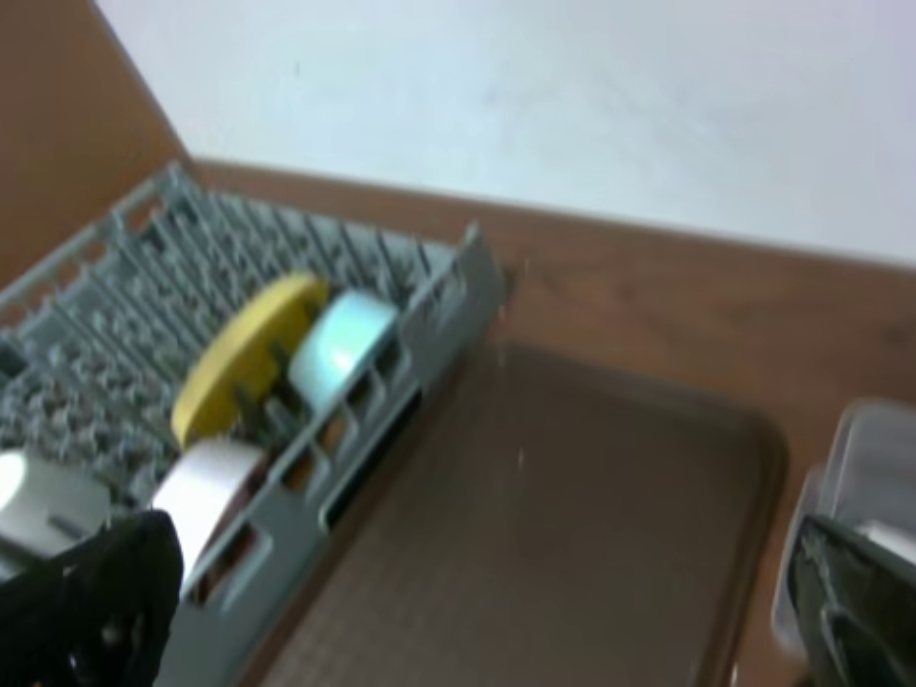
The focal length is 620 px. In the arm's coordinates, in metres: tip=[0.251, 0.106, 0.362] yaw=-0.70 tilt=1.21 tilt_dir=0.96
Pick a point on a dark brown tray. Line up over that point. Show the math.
Dark brown tray: pixel (544, 560)
Spot straight below the gripper: below the image
Error right in the image ≈ -0.036 m
Error up in the image ≈ 0.165 m
Image right, in the arm's axes = (cos(yaw), sin(yaw)) = (cos(-0.70), sin(-0.70)) = (0.765, -0.644)
Image up, in the arm's axes = (-sin(yaw), cos(yaw)) = (0.644, 0.765)
Move = error right · image right + error up · image up = -0.036 · (0.765, -0.644) + 0.165 · (0.644, 0.765) = (0.079, 0.149) m
New position = tip + move = (0.251, 0.106) + (0.079, 0.149) = (0.330, 0.255) m
Length of the move = √(0.079² + 0.149²) = 0.169 m
Already lined up (within 0.02 m)? 0.169 ≥ 0.02, so no
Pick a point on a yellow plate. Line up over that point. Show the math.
Yellow plate: pixel (239, 363)
Spot straight below the gripper: below the image
Error right in the image ≈ -0.237 m
Error up in the image ≈ 0.272 m
Image right, in the arm's axes = (cos(yaw), sin(yaw)) = (cos(-0.70), sin(-0.70)) = (0.765, -0.644)
Image up, in the arm's axes = (-sin(yaw), cos(yaw)) = (0.644, 0.765)
Move = error right · image right + error up · image up = -0.237 · (0.765, -0.644) + 0.272 · (0.644, 0.765) = (-0.006, 0.361) m
New position = tip + move = (0.251, 0.106) + (-0.006, 0.361) = (0.245, 0.467) m
Length of the move = √((-0.006)² + 0.361²) = 0.361 m
Already lined up (within 0.02 m)? 0.361 ≥ 0.02, so no
